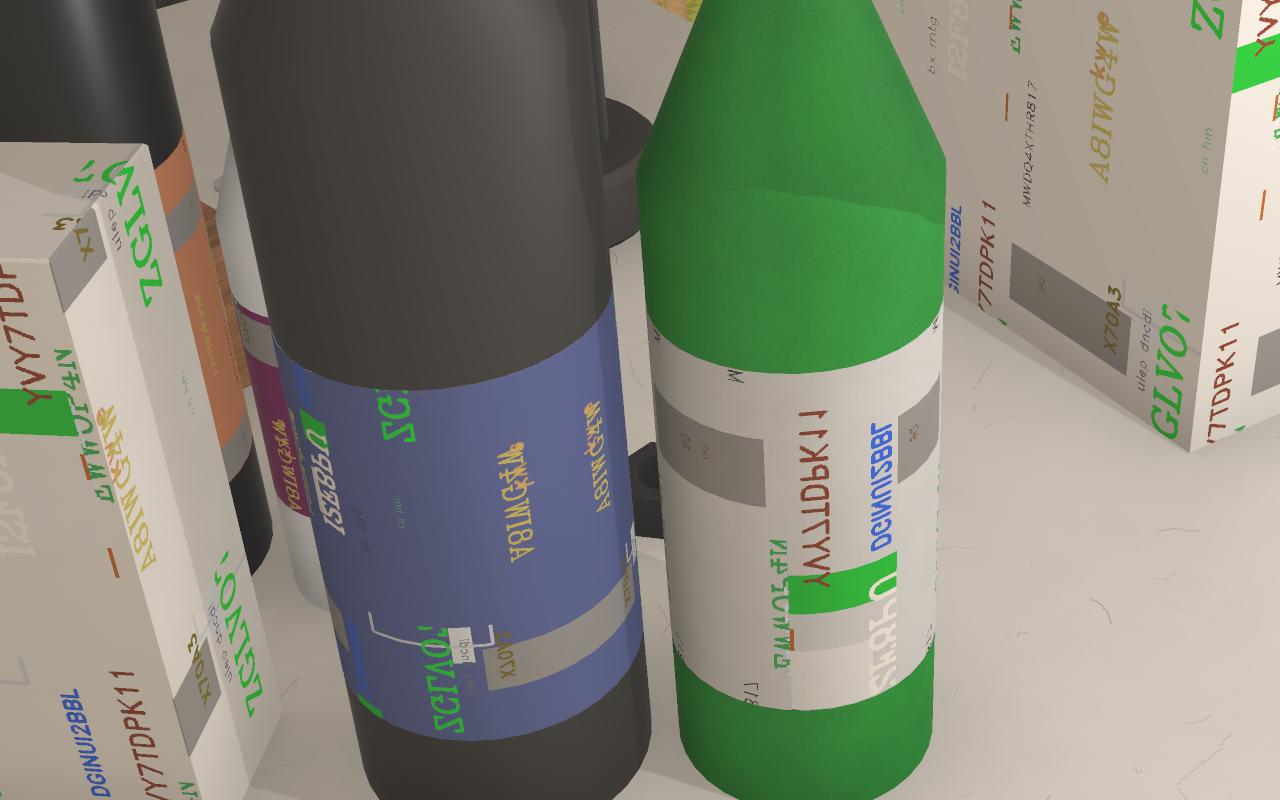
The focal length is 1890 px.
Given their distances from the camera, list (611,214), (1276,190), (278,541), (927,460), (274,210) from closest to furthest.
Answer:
1. (274,210)
2. (927,460)
3. (1276,190)
4. (278,541)
5. (611,214)

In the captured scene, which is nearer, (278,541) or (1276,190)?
(1276,190)

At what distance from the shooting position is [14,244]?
1.431ft

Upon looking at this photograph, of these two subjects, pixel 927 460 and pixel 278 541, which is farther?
pixel 278 541

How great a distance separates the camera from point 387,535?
18.79 inches

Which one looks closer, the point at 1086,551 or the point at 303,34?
the point at 303,34

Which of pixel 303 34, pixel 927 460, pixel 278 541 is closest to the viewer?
pixel 303 34

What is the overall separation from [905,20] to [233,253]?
0.30m

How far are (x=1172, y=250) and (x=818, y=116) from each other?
250mm

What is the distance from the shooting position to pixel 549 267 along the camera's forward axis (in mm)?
445

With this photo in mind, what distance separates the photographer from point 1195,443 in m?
0.66

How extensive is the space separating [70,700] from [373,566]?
0.10 m

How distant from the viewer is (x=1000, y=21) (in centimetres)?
67.7

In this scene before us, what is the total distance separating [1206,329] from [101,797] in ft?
1.25

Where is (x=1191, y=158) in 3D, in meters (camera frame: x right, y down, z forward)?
(0.178, -0.078, 0.611)

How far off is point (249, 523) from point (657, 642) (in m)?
0.15

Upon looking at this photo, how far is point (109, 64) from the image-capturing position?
0.53 meters

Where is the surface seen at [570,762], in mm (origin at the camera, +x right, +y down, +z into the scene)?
(-19, 101, 527)

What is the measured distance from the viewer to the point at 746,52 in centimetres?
42.7

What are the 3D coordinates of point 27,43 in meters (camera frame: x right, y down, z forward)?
(-0.166, -0.096, 0.511)

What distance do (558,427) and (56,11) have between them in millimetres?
183

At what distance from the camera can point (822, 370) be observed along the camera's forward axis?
1.484ft

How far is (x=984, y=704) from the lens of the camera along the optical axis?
56.8 cm
